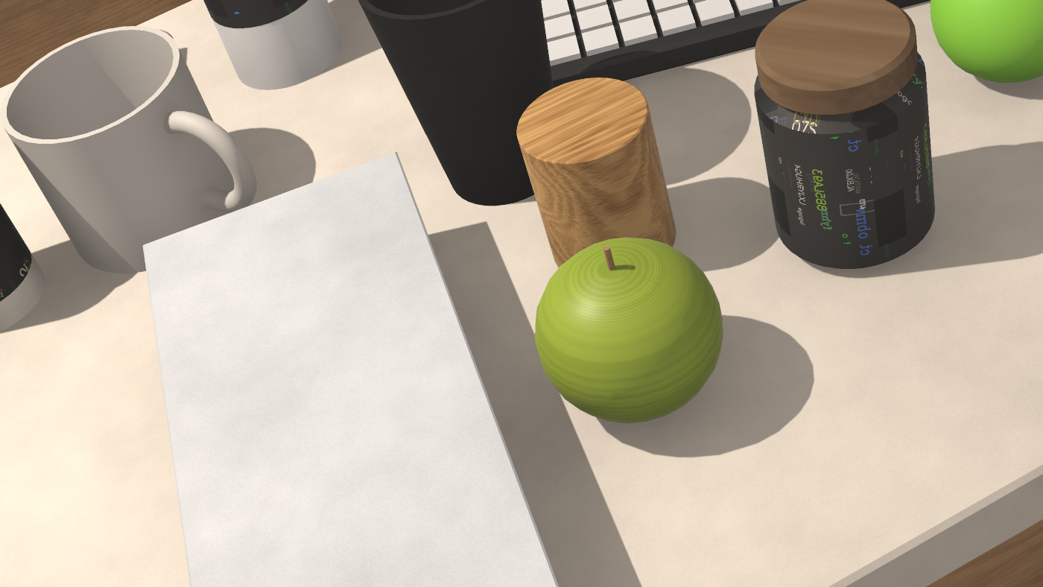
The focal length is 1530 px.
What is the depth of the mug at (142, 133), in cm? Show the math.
Physical span ≈ 8.5 cm
Edge pixels: (44, 195), (201, 96)
Span in the image = √((201 − 44)² + (195 − 96)²) = 186 px
Depth = focal length × physical span ÷ span in the image = 1530 × 8.5 ÷ 186 = 69.9 cm
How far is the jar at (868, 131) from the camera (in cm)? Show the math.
Physical span ≈ 6.3 cm
Edge pixels: (762, 139), (929, 128)
Span in the image = √((929 − 762)² + (139 − 128)²) = 167 px
Depth = focal length × physical span ÷ span in the image = 1530 × 6.3 ÷ 167 = 57.7 cm
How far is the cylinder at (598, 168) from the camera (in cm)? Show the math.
Physical span ≈ 5.3 cm
Edge pixels: (531, 184), (659, 155)
Span in the image = √((659 − 531)² + (184 − 155)²) = 131 px
Depth = focal length × physical span ÷ span in the image = 1530 × 5.3 ÷ 131 = 61.9 cm
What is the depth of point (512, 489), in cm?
51.1
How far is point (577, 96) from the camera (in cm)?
62.6
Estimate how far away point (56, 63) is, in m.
0.73
